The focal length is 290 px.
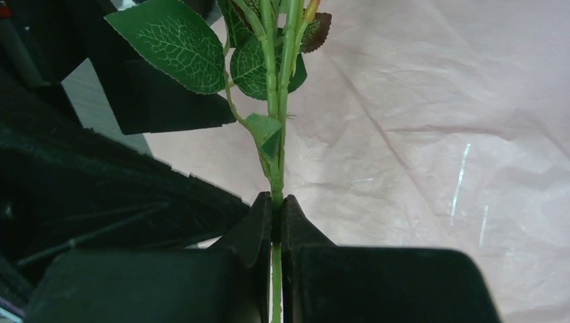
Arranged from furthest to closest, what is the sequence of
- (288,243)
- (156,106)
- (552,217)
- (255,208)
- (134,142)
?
(134,142)
(552,217)
(156,106)
(255,208)
(288,243)

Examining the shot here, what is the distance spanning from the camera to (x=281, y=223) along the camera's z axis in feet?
0.33

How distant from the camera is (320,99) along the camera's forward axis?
0.36 meters

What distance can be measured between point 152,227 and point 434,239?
1.039 feet

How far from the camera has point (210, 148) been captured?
0.39 m

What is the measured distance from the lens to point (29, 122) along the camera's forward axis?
0.250ft

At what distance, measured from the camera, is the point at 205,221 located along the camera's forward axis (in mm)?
117

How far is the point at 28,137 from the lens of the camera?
0.07m

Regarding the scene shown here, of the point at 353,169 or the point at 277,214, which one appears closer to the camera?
the point at 277,214

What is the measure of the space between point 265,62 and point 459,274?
0.10 meters

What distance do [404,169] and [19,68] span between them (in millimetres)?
337

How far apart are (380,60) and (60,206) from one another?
0.35 meters

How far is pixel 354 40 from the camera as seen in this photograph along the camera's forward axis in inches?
14.15

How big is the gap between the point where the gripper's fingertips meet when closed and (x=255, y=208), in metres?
0.03

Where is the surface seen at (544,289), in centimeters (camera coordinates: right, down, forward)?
(27.7, 13.0, 30.3)

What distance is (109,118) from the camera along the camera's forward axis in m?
0.42

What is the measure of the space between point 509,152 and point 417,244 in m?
0.14

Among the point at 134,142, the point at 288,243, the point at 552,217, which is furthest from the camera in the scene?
the point at 134,142

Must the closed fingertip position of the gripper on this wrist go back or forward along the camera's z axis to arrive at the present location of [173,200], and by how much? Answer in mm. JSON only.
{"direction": "back", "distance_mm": 43}

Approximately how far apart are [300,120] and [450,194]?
194 millimetres

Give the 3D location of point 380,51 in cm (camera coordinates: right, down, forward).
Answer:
(12.0, -13.8, 35.3)

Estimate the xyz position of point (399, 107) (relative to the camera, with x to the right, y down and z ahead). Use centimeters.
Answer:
(14.0, -6.9, 34.4)

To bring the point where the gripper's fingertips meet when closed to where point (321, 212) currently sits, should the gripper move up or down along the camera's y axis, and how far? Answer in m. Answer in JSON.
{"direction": "down", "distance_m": 0.039}

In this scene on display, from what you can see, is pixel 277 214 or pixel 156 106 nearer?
pixel 277 214

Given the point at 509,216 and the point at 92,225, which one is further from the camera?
the point at 509,216

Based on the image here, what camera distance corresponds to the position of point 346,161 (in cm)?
35.2

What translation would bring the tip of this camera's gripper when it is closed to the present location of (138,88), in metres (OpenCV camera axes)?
(-0.083, -0.064, 0.025)
